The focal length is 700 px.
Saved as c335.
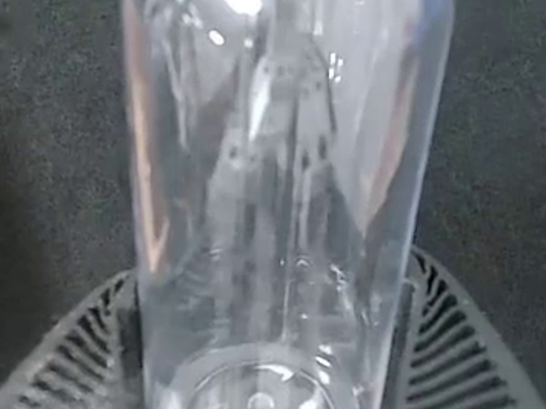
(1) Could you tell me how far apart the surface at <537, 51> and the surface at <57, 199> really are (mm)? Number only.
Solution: 178
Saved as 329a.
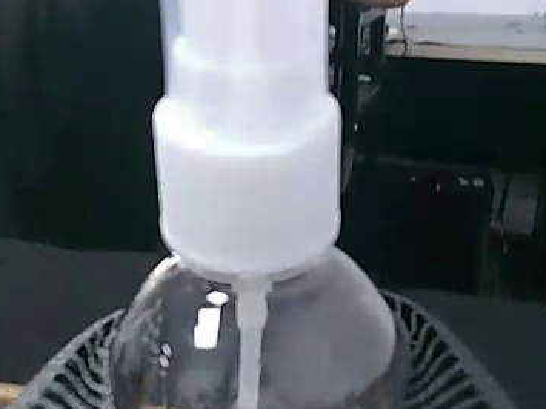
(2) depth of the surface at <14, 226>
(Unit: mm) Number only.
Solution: 678
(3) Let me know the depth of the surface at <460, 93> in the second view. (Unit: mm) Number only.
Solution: 1543
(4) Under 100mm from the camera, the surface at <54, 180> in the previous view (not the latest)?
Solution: No
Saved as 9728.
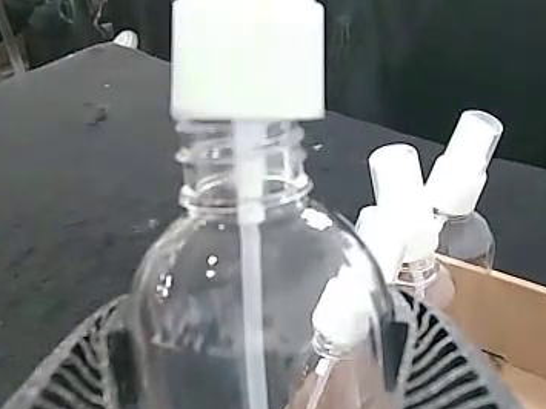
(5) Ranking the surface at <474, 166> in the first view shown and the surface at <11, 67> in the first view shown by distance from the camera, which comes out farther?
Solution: surface at <11, 67> in the first view shown
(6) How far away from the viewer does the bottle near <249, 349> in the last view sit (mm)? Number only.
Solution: 112
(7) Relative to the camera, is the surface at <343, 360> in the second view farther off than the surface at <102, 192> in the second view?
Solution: No
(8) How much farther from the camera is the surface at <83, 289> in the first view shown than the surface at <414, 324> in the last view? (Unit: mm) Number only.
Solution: 118
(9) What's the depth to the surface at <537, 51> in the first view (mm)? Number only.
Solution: 246
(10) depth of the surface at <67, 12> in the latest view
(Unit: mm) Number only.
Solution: 1793
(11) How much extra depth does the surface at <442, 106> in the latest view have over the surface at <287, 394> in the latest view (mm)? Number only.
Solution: 684
